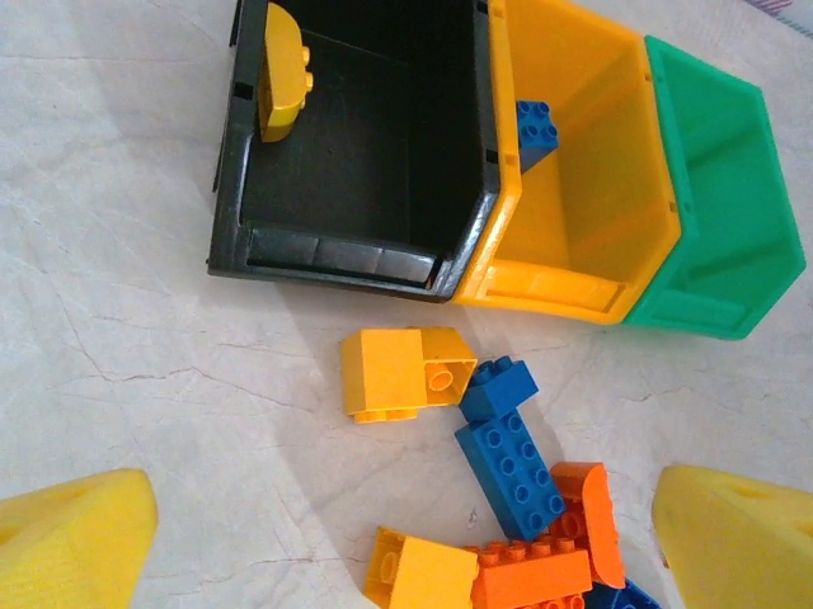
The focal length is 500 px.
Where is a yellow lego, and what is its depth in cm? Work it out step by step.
Pixel: (416, 574)
Edge pixels: (371, 564), (470, 590)
Apparent size = √((470 − 371)² + (590 − 564)²) = 102 px
Physical size ≈ 4.7 cm
Depth = focal length × physical size ÷ apparent size = 500 × 4.7 ÷ 102 = 23.0 cm
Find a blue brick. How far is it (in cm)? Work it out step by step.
Pixel: (503, 457)
Edge pixels: (486, 422), (540, 530)
Apparent size = √((540 − 486)² + (530 − 422)²) = 121 px
Physical size ≈ 6.2 cm
Depth = focal length × physical size ÷ apparent size = 500 × 6.2 ÷ 121 = 25.6 cm
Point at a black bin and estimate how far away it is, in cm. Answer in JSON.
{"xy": [374, 199], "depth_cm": 28.8}
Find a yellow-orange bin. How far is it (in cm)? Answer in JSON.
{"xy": [582, 227], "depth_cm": 33.3}
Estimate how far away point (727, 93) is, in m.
0.351
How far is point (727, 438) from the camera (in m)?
0.368
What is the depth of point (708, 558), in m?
0.078
